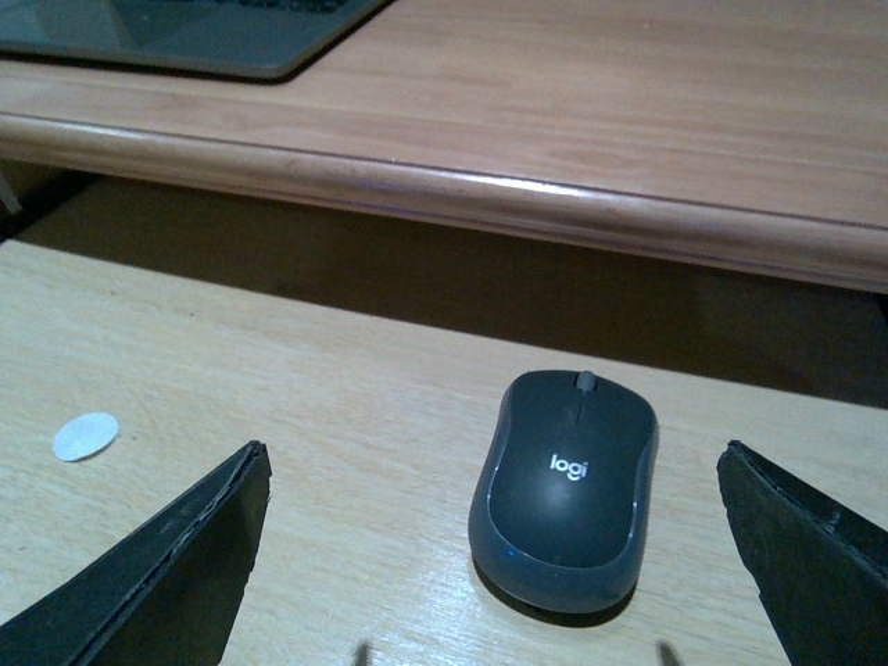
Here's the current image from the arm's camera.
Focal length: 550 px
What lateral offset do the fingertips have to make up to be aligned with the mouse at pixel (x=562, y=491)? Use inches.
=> 1.1 in to the right
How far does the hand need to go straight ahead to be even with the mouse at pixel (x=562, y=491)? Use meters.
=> 0.050 m
